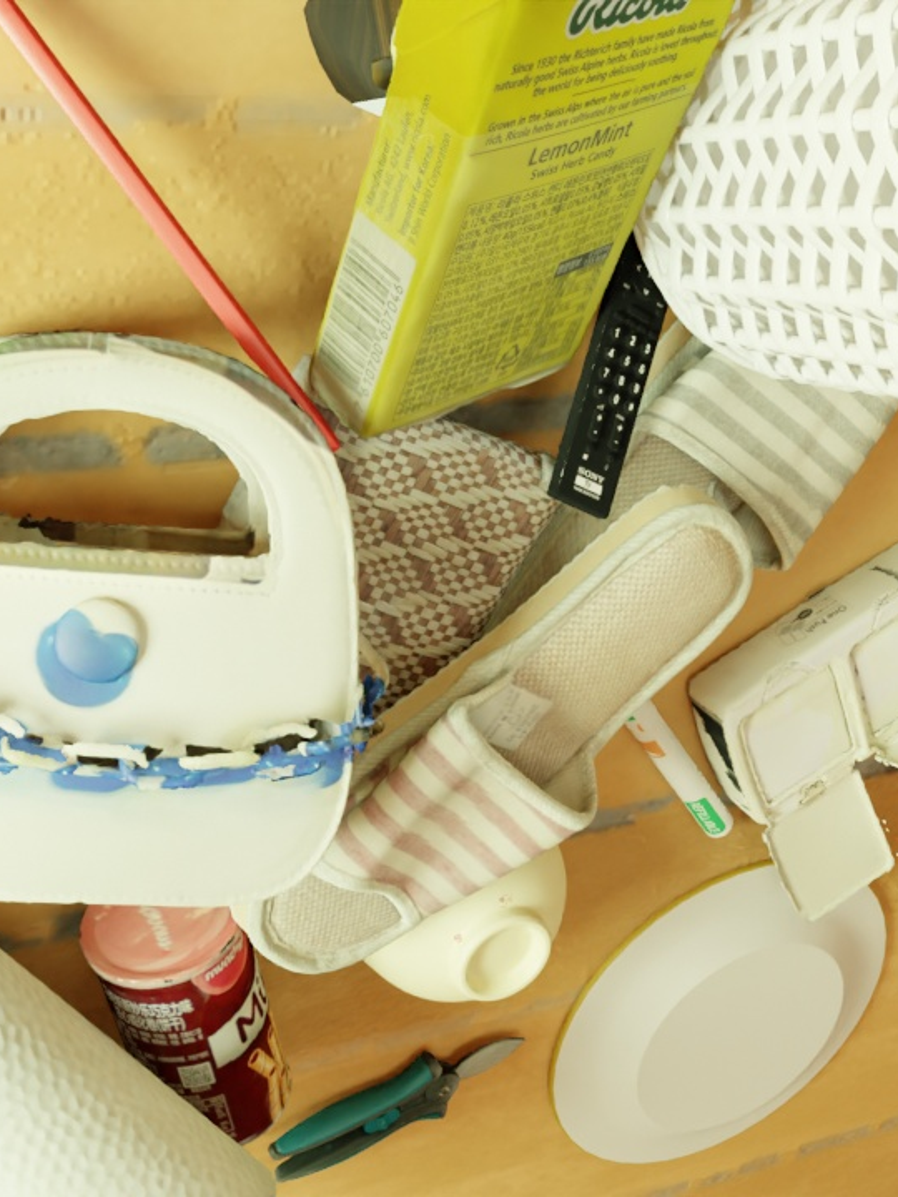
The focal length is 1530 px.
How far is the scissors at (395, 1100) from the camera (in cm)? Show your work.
Edges: (275, 1173), (520, 1037)
Actual size across the view ≈ 14.9 cm
Size in the image = √((520 − 275)² + (1173 − 1037)²) = 280 px
Distance = focal length × actual size ÷ size in the image = 1530 × 14.9 ÷ 280 = 81.4 cm
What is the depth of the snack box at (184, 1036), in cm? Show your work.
Edges: (142, 907), (245, 1143)
Actual size across the view ≈ 11.5 cm
Size in the image = √((245 − 142)² + (1143 − 907)²) = 257 px
Distance = focal length × actual size ÷ size in the image = 1530 × 11.5 ÷ 257 = 68.5 cm
